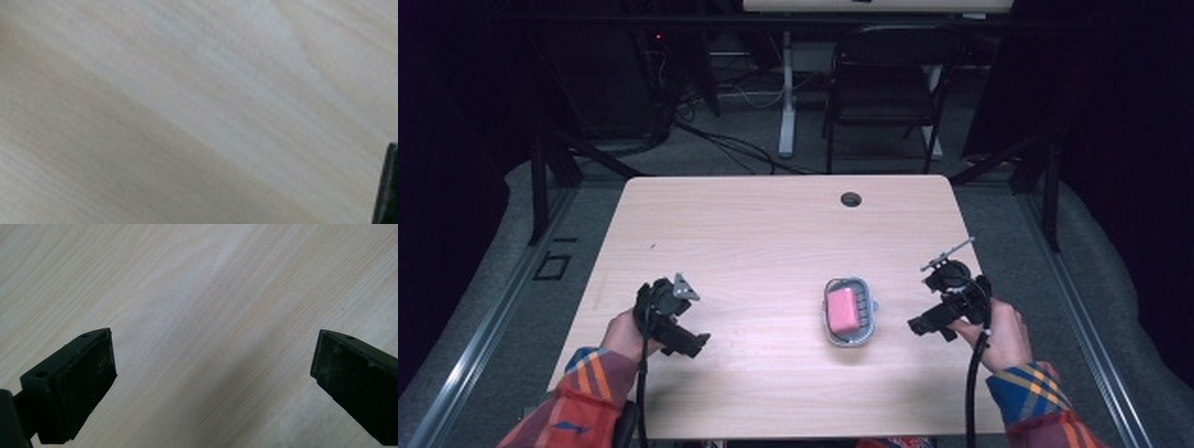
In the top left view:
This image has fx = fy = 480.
Which is closer: pixel (14, 53), pixel (370, 211)? Pixel (14, 53)
How much distance separates the camera from pixel (60, 207)? (Unit: mm) No need to be exact. 187mm
What's the z-distance of pixel (36, 31) from the camera? (Unit: mm) No need to be exact. 190mm
depth of pixel (271, 31)
(Unit: mm) No need to be exact. 213mm
camera to pixel (302, 102) distance pls
(Unit: mm) No need to be exact. 214mm
